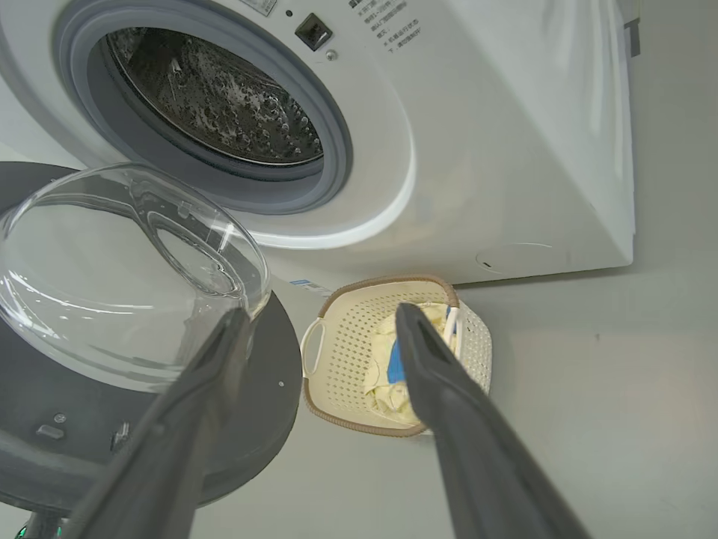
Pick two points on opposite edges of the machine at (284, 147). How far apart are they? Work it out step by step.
Real span ≈ 85.4 cm
Edges: (13, 147), (630, 147)
Span in pixels = 630 − 13 = 617 px
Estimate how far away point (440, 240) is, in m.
0.479
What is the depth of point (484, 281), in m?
0.602
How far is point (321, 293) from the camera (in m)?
0.853
